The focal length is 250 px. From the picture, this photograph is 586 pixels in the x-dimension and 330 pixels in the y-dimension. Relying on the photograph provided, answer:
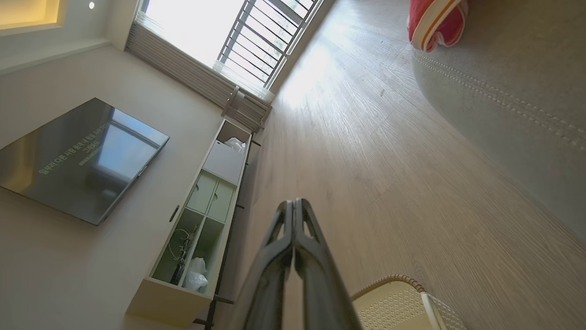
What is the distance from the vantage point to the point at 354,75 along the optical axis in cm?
134.8

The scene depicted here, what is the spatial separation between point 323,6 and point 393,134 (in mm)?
2696

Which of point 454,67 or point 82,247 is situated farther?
point 82,247

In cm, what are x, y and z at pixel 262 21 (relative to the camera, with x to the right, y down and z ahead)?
(-37.8, -179.5, 306.2)

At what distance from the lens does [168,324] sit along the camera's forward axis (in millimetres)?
1274

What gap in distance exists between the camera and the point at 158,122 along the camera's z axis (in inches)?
92.50

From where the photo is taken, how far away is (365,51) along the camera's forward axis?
1.373 metres

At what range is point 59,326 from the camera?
103.2 centimetres

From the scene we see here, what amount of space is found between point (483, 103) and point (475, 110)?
0.025 meters

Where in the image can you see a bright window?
[198,17]

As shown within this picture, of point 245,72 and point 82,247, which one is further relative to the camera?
point 245,72

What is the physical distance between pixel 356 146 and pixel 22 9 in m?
2.947

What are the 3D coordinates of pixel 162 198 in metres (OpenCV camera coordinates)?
(-0.956, 0.243, 1.794)

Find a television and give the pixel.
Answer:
[71,159]

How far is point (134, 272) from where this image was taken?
1360mm

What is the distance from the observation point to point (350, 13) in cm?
199.7

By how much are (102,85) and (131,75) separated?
1.436 feet

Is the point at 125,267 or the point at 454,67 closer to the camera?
the point at 454,67

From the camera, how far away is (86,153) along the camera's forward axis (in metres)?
1.614
